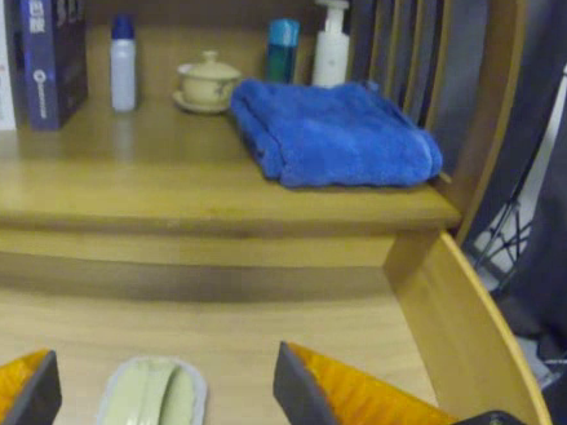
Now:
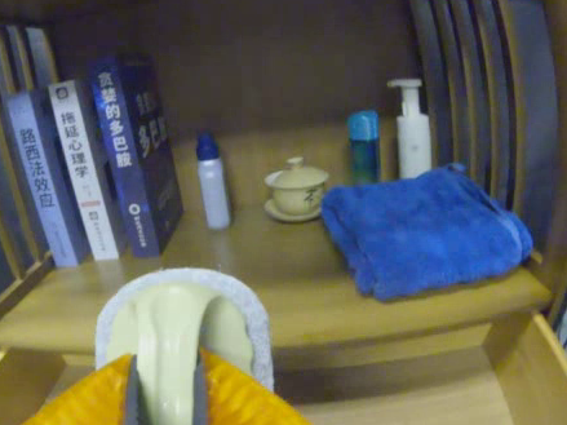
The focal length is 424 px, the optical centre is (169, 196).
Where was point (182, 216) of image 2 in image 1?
[86, 98]
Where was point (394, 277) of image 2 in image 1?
[304, 161]
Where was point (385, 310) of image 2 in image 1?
[291, 197]
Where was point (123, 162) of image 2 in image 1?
[36, 27]
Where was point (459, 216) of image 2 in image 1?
[371, 122]
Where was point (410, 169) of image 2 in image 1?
[323, 81]
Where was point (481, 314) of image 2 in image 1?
[388, 219]
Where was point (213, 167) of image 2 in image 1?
[127, 47]
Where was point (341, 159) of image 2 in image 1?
[256, 64]
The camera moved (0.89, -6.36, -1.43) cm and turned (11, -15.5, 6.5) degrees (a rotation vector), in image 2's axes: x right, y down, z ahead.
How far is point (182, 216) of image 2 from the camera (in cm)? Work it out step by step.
Match in image 1: (86, 98)
Lens distortion: too large to triangulate
Depth by eye ≈ 62.6 cm
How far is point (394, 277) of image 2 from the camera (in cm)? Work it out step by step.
Match in image 1: (304, 161)
Lens distortion: too large to triangulate
Depth by eye ≈ 30.7 cm
